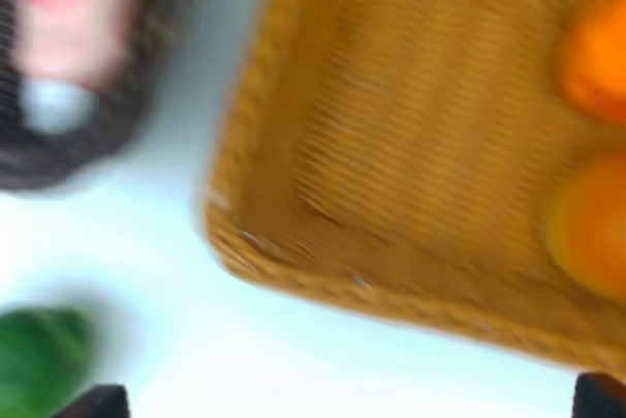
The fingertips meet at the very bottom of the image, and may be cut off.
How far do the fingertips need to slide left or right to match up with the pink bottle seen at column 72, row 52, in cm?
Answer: left 11.5 cm
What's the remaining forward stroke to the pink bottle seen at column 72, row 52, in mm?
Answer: around 187 mm
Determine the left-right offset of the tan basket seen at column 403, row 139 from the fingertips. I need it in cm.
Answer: right 3.6 cm
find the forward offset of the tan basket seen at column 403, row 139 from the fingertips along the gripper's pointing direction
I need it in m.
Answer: around 0.230 m
